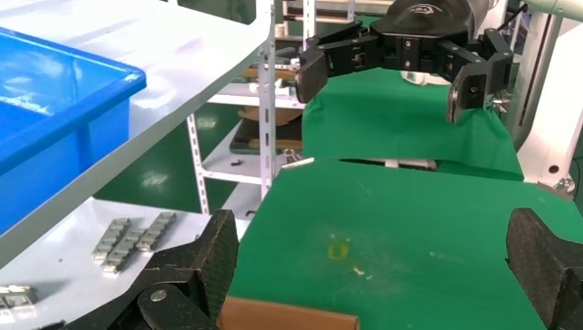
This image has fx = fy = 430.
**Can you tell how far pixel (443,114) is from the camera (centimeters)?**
About 133.0 centimeters

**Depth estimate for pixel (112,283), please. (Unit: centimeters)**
About 80.0 centimeters

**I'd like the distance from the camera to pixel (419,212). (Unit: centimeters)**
About 76.4 centimeters

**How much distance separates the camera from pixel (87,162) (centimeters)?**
About 35.9 centimeters

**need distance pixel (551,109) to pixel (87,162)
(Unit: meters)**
About 1.842 meters

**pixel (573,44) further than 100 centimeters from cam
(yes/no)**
Yes

